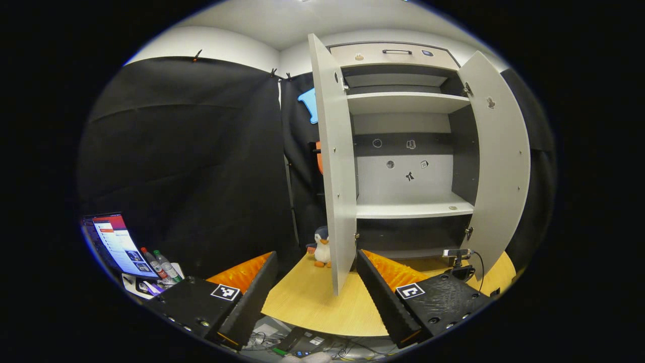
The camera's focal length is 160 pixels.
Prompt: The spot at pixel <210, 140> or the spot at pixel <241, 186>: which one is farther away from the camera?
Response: spot at pixel <241, 186>

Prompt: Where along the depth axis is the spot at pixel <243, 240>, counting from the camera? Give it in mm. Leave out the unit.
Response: 794

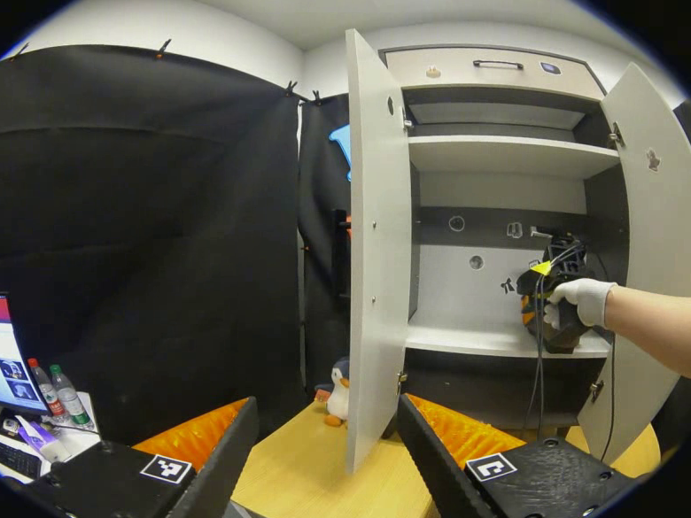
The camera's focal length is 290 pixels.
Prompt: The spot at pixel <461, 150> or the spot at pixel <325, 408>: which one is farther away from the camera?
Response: spot at pixel <325, 408>

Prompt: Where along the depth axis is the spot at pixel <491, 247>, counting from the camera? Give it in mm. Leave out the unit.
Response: 707

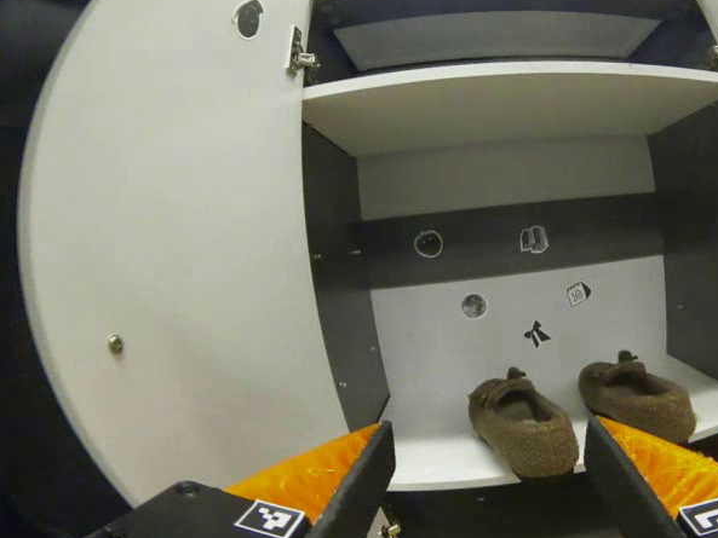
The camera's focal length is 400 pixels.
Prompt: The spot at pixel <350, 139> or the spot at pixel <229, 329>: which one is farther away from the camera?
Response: spot at pixel <350, 139>

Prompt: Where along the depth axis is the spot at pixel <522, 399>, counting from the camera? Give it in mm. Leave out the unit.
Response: 376

